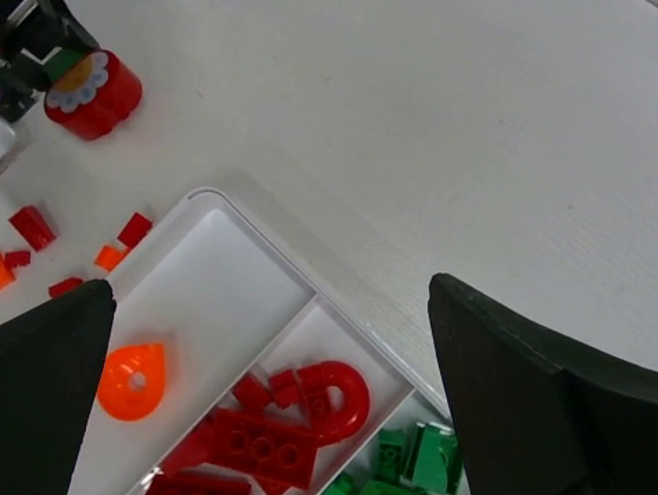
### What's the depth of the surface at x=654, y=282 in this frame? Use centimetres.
37.4 centimetres

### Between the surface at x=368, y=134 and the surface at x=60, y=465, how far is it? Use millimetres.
323 millimetres

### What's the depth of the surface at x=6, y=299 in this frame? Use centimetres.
38.7 centimetres

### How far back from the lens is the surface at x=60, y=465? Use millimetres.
114 millimetres

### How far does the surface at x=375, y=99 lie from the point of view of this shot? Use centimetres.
40.2 centimetres

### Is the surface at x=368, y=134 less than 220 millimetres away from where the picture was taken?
no

